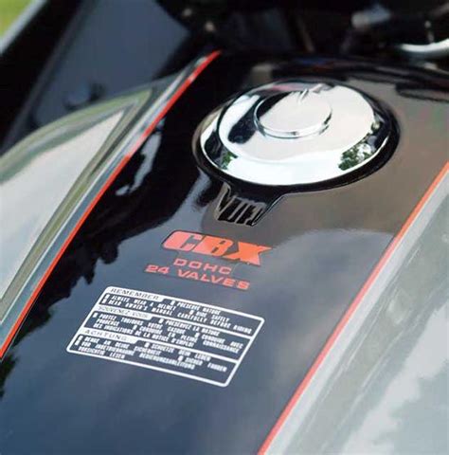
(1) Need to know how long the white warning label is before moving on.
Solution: I make the white warning label about 8.0 centimetres.
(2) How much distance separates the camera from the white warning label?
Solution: It's roughly 72.9 centimetres from the lens.
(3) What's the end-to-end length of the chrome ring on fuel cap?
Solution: 10.1 centimetres, roughly.
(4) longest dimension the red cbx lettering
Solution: That's around 5.1 centimetres.
